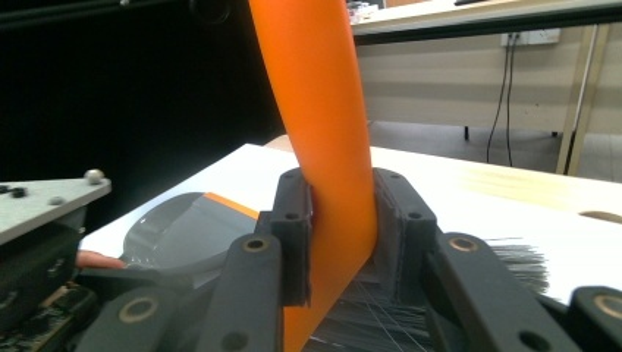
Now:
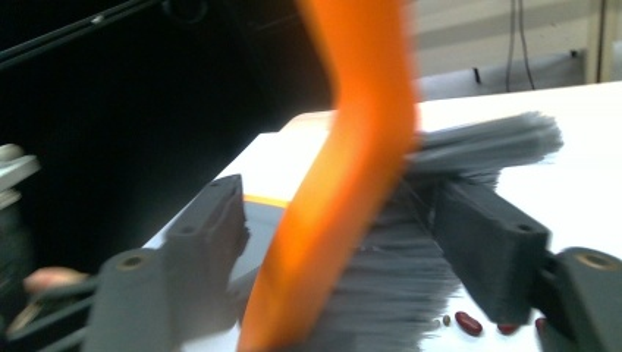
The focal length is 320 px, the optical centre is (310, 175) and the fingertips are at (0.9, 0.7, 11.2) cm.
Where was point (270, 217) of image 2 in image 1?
[233, 221]
